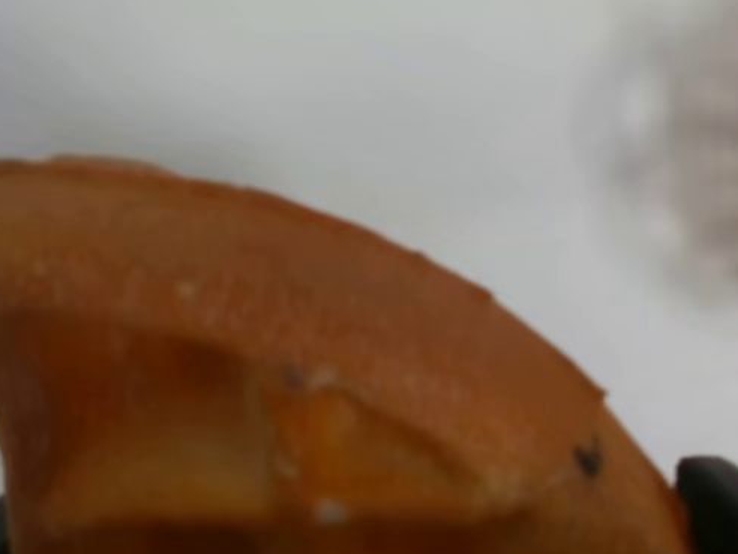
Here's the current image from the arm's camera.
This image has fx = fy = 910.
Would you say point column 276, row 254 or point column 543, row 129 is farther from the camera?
The farther one is point column 543, row 129.

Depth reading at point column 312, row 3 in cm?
16.9cm.

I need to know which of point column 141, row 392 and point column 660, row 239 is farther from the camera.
It would be point column 660, row 239.

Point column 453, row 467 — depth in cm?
Its depth is about 7.3cm.

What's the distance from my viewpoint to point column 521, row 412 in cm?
I'd say 7.5cm.

